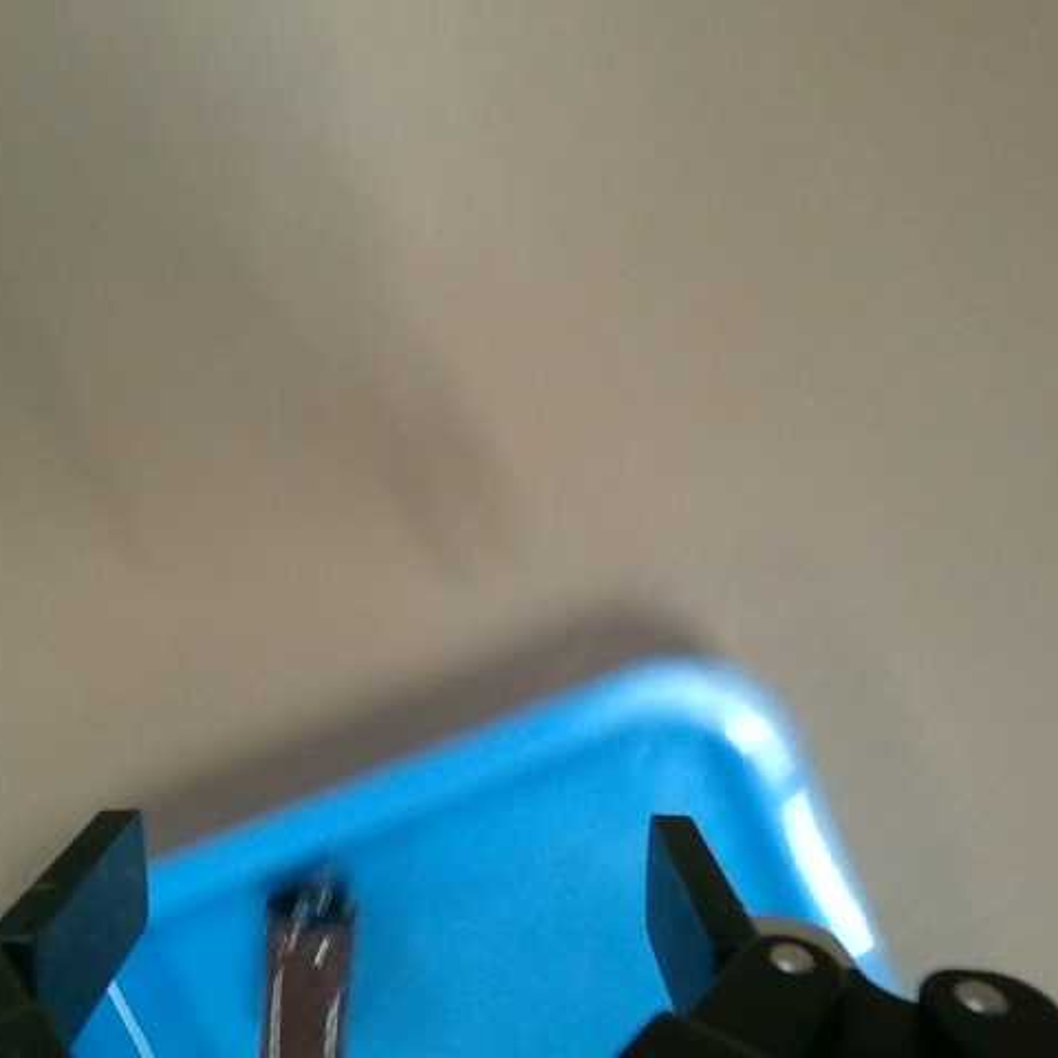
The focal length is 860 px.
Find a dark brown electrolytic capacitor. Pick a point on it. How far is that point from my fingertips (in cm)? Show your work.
Where the fingertips would meet: at (396, 861), depth ≈ 16.4 cm
Dark brown electrolytic capacitor: at (307, 915), depth ≈ 25.6 cm
Ahead = object depth - fingertip depth = 25.6 - 16.4 = 9.2 cm
Right of the fingertips ≈ -3.3 cm
Down from the fingertips ≈ 5.2 cm
Distance = sqrt(ahead^2 + right^2 + down^2) = sqrt(9.2^2 + (-3.3)^2 + 5.2^2) = 11.1 cm
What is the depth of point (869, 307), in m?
0.248
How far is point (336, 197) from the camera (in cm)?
25.1
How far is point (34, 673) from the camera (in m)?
0.277
